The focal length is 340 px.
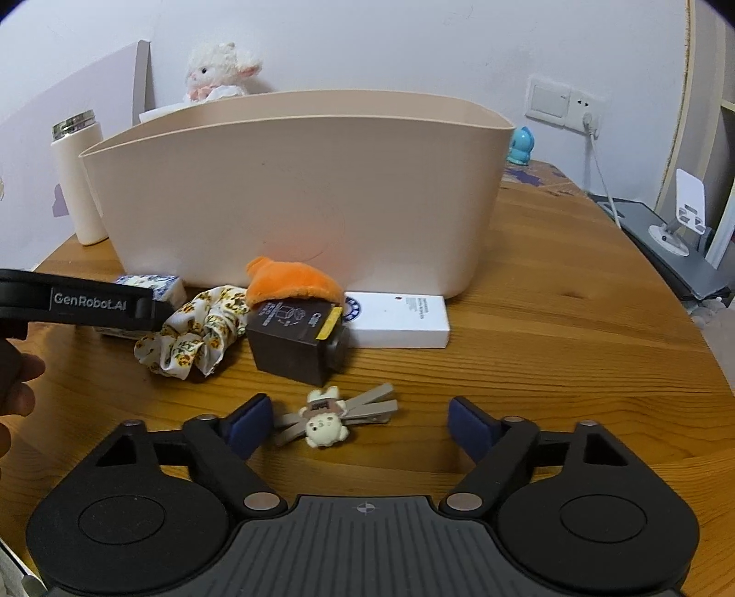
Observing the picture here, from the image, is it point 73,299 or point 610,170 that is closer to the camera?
point 73,299

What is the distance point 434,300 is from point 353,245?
56 mm

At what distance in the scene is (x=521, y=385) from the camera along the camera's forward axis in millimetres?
166

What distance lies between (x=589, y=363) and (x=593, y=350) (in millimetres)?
15

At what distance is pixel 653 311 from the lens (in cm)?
22.0

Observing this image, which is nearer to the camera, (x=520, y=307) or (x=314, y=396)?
(x=314, y=396)

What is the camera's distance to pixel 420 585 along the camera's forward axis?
38 mm

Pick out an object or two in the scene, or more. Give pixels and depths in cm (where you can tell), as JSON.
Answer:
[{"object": "large beige bin", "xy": [294, 192], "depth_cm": 15.3}, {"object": "dark box", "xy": [294, 345], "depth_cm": 14.8}, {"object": "floral scrunchie", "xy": [197, 335], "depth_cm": 16.8}, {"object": "phone stand", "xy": [684, 221]}, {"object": "white thermos", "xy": [78, 175]}, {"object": "white box", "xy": [399, 321], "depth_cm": 18.0}]

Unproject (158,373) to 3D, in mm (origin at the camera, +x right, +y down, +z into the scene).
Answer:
(-112, 28, 159)

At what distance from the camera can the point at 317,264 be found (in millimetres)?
184

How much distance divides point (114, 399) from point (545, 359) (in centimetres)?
24.7

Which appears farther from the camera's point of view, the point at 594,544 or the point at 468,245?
the point at 468,245

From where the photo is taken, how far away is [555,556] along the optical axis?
39mm

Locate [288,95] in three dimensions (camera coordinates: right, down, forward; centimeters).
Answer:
(-7.6, -21.9, 27.3)

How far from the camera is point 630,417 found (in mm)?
147

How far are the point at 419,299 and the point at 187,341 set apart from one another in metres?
0.127

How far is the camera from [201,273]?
0.644 feet

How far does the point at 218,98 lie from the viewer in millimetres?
417
